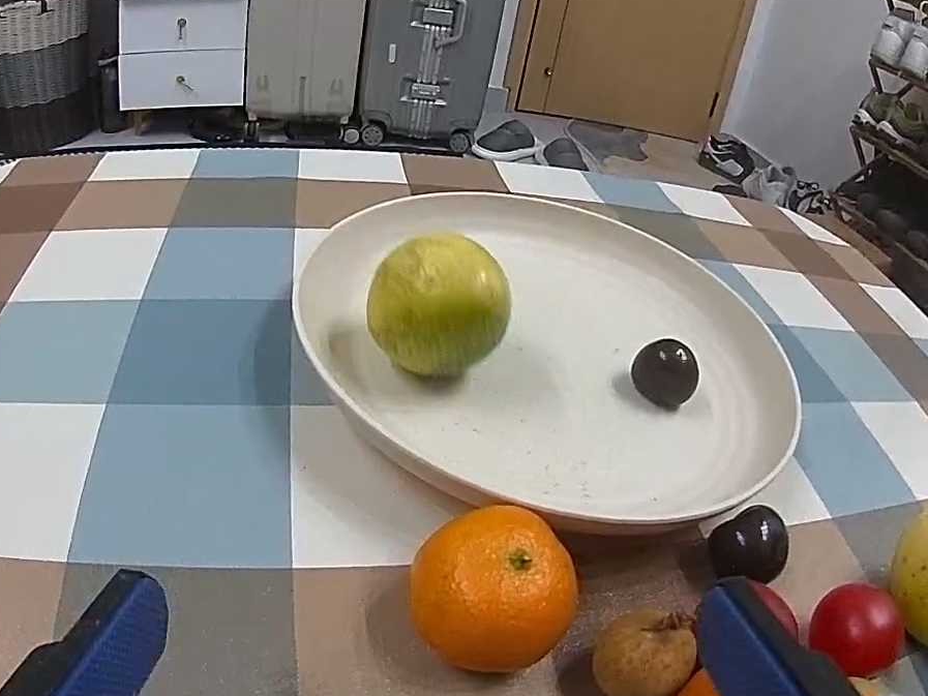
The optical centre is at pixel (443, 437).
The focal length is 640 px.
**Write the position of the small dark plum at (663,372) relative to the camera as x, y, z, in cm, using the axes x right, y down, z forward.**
(8.7, -0.7, 22.6)

